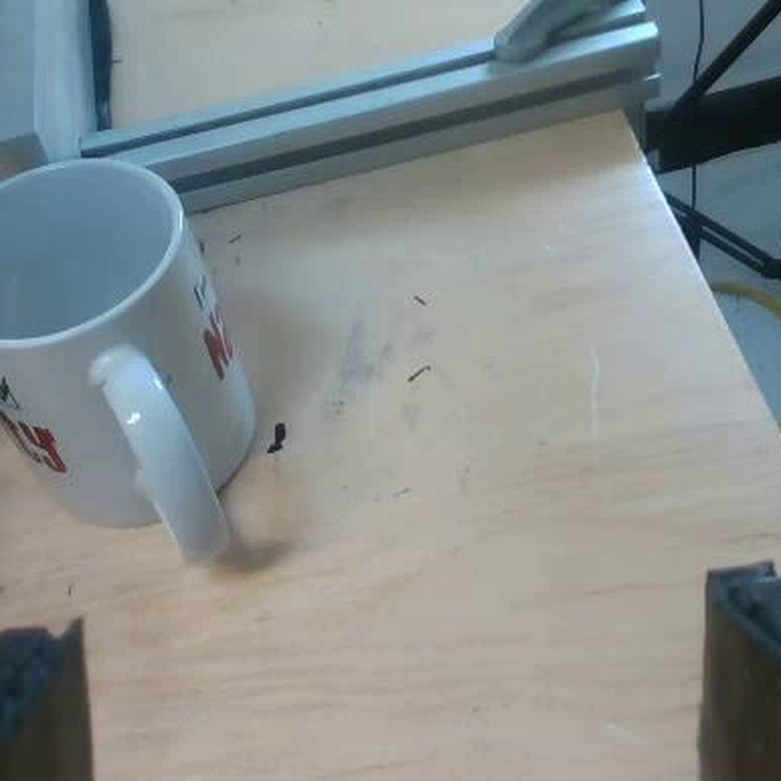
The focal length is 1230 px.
A grasp on the mug requires a jaw opening of about 79 millimeters.
The physical length of the mug comes to roughly 134 millimeters.
